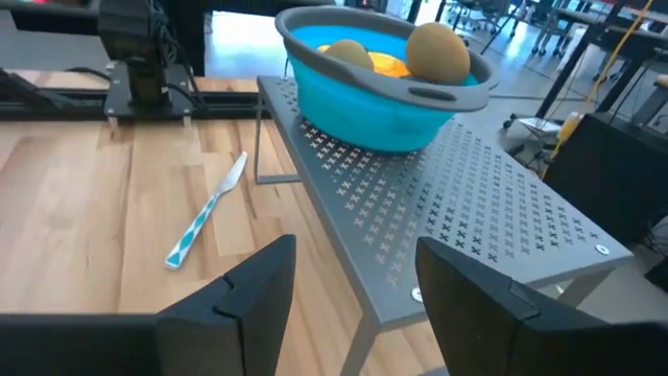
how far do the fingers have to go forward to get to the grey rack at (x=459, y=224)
5.0 in.
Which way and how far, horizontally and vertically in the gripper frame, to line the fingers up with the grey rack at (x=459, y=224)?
Right 3.3 in; down 2.1 in.
